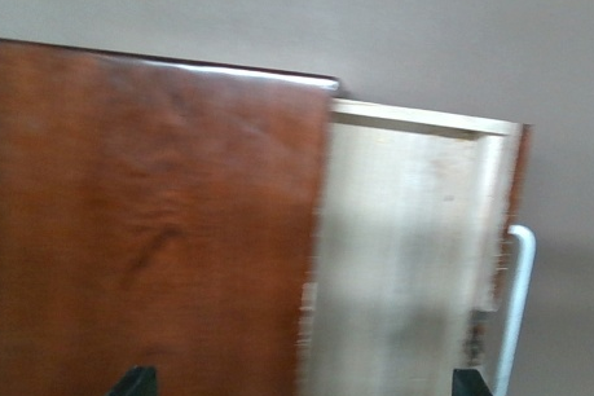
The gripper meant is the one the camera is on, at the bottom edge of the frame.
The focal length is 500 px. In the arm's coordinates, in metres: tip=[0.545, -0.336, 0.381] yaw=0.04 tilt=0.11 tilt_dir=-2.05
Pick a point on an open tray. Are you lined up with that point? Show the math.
Open tray: at (404, 289)
Where the gripper would land: (341, 206)
Error right in the picture ≈ 0.053 m
Error up in the picture ≈ -0.075 m
Picture right, in the arm's axes = (cos(yaw), sin(yaw)) = (cos(0.04), sin(0.04)) = (0.999, 0.040)
Picture up, in the arm's axes = (-sin(yaw), cos(yaw)) = (-0.040, 0.999)
Move = error right × picture right + error up × picture up = 0.053 × (0.999, 0.040) + (-0.075) × (-0.040, 0.999) = (0.056, -0.073) m
Goal = tip + move = (0.545, -0.336) + (0.056, -0.073) = (0.601, -0.409) m
Length of the move = √(0.056² + (-0.073)²) = 0.092 m
Lined up (within 0.02 m)? 0.092 ≥ 0.02, so no
